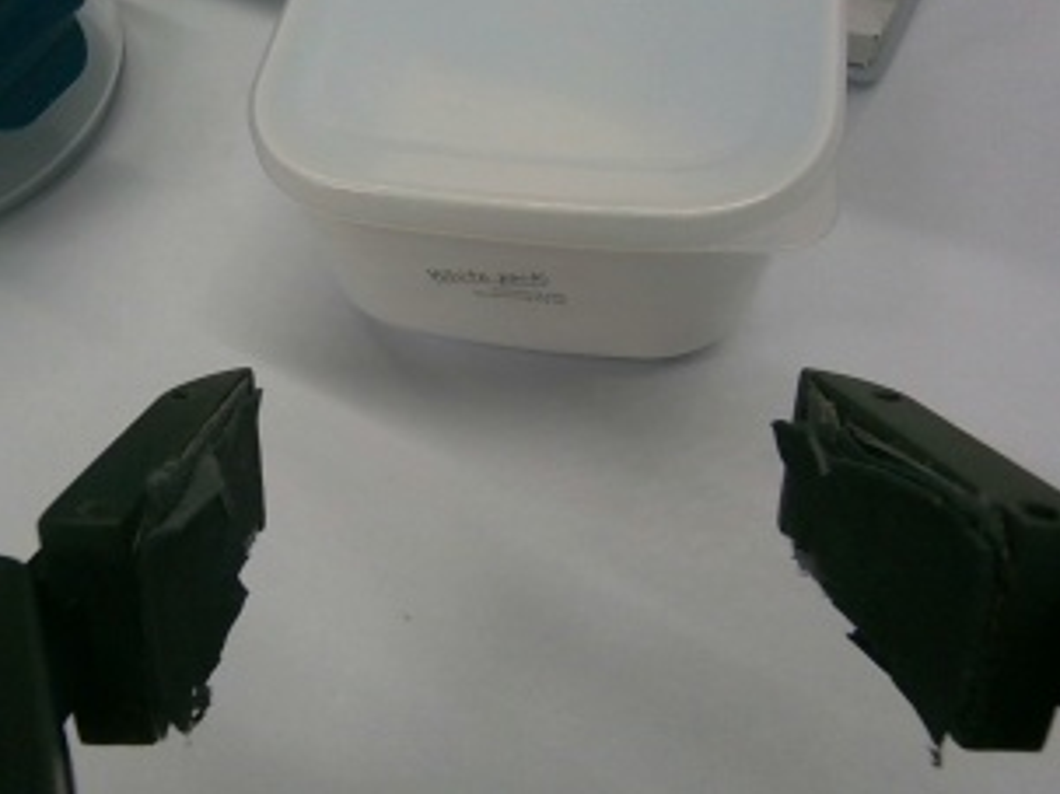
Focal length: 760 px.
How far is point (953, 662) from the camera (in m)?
0.071
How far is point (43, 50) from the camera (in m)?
0.207
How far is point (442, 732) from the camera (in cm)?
15.5
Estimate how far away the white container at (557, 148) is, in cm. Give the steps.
Actual size ≈ 10.5 cm
Edges: (260, 157), (837, 157)
Apparent size = 837 − 260 = 577 px
Depth = focal length × actual size / apparent size = 760 × 10.5 / 577 = 13.8 cm
